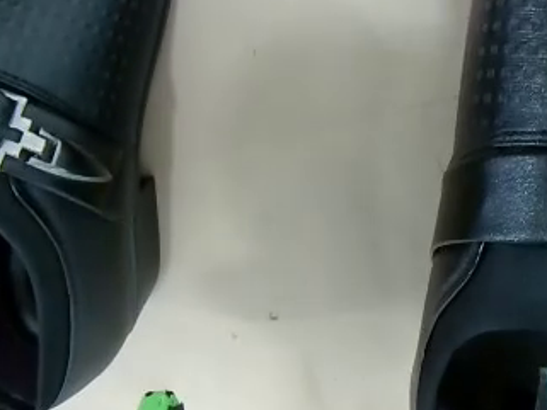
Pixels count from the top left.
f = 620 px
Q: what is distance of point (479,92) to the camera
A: Somewhere near 148 millimeters.
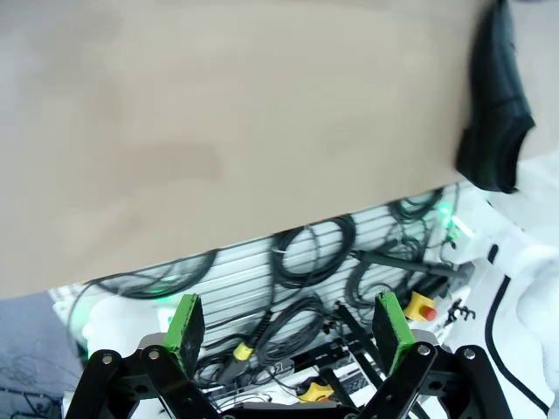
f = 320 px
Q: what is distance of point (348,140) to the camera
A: Somewhere near 323 millimeters.
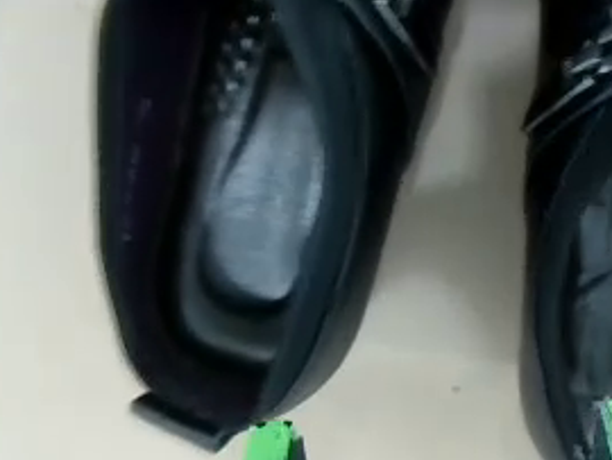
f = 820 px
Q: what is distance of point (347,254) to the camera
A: Somewhere near 190 millimeters.
